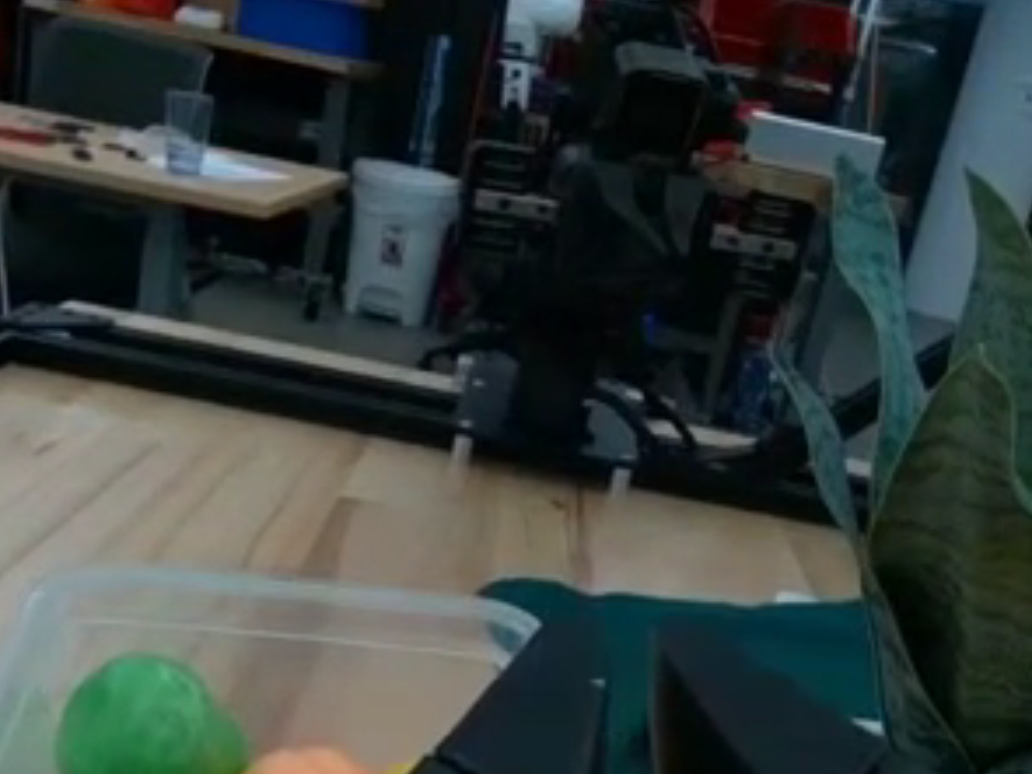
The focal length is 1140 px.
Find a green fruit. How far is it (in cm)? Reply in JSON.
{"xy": [152, 737], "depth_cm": 33.8}
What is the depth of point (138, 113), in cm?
293.6
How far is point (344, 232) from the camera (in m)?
4.92
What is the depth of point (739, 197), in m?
0.61
